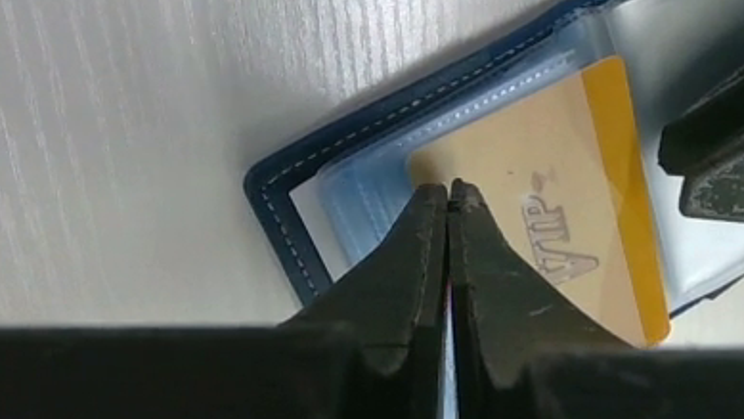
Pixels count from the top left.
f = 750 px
Prompt: is the card holder seen at (284, 182) within 0.059 m of the gripper fingertips, measured straight-line? Write 1 for yes and 0 for no.
Response: 1

Prompt: Left or right: in which direction does the yellow card seen at (555, 163) need to move to be horizontally centred, with the camera kept still?
Response: left

